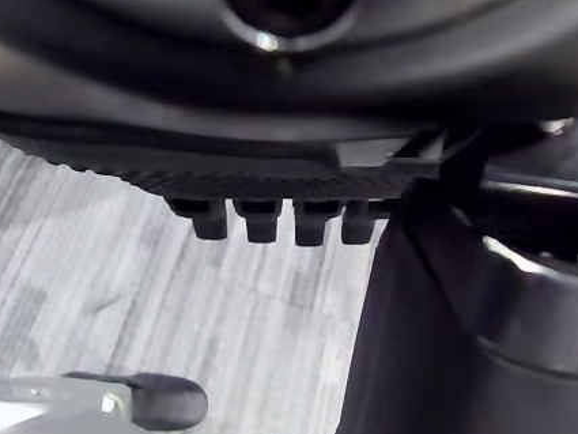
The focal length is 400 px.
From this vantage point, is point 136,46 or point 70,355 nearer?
point 136,46

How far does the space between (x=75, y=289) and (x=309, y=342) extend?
1.189 ft

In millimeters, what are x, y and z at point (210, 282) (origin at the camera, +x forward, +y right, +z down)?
(623, -123, 103)

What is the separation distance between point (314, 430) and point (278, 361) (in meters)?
0.126

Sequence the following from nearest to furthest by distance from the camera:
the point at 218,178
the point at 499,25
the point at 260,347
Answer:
the point at 499,25 → the point at 218,178 → the point at 260,347

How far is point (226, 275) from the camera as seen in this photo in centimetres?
63.4

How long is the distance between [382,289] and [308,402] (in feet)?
2.053

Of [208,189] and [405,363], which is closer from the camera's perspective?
[405,363]

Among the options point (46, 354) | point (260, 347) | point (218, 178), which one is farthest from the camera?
point (260, 347)

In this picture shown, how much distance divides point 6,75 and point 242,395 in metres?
0.611

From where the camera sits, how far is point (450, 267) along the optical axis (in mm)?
50

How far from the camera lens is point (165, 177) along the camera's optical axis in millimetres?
75

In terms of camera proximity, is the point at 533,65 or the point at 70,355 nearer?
the point at 533,65

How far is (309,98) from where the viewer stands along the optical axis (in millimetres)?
49

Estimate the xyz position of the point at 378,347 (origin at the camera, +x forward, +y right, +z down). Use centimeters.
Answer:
(6.2, 1.4, 2.1)

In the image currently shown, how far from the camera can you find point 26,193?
1.908 feet

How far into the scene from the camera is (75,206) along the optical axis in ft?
1.957

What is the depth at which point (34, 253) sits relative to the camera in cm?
56.1

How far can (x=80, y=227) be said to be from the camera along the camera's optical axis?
59.0 cm

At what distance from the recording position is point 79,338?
543 mm

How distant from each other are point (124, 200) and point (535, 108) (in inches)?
25.01

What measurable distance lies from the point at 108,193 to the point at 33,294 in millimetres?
175

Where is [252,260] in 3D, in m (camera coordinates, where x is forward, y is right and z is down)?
(0.655, -0.060, 0.072)
